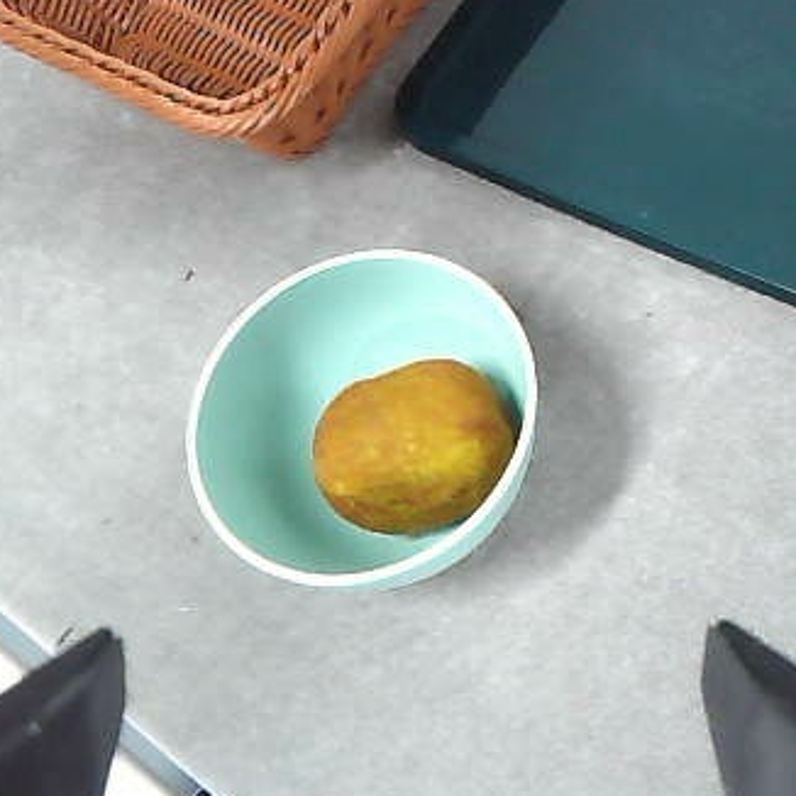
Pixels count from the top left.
From the tips of the fingers, how far forward along the approach axis is the bowl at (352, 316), in inches?
11.4 inches.
How far laterally do the gripper fingers have to travel to be aligned with the bowl, in inches?
Left 0.9 inches.
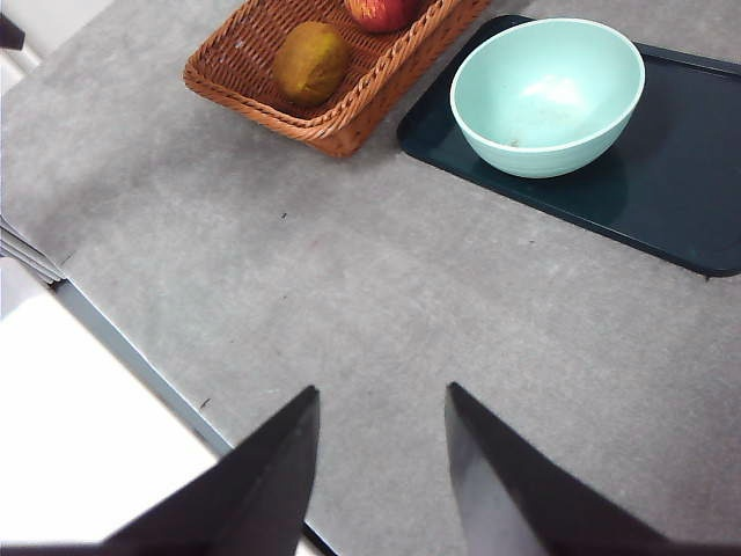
From the tips of the fingers, how far forward along the approach axis is the fuzzy brown-green kiwi, in inches?
14.3 inches.
How far laterally do the gripper fingers have to travel to be aligned with the dark tray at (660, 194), in inches?
Right 7.1 inches.
